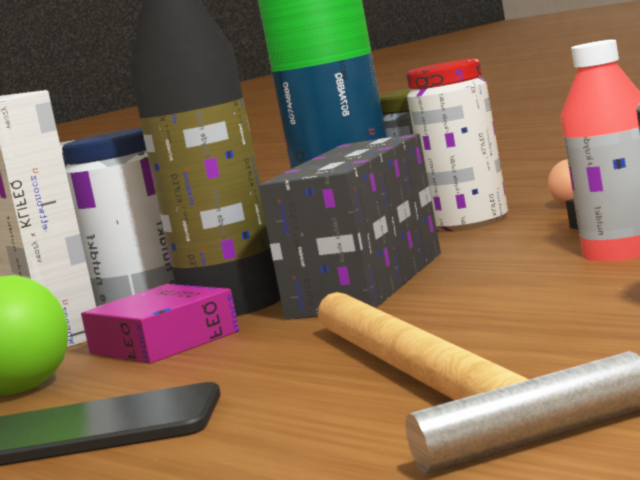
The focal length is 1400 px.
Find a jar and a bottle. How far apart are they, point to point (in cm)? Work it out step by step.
Jar: at (117, 214), depth ≈ 104.4 cm
Bottle: at (603, 153), depth ≈ 93.1 cm
Offset in the image plane ≈ 34.2 cm
Depth offset = 104.4 - 93.1 = 11.3 cm
Distance = √(offset in the image plane² + depth offset²) = √(34.2² + 11.3²) = 36.0 cm
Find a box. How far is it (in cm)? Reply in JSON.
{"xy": [40, 208], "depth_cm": 98.6}
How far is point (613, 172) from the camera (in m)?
0.932
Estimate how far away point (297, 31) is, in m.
1.168
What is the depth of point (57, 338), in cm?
88.1
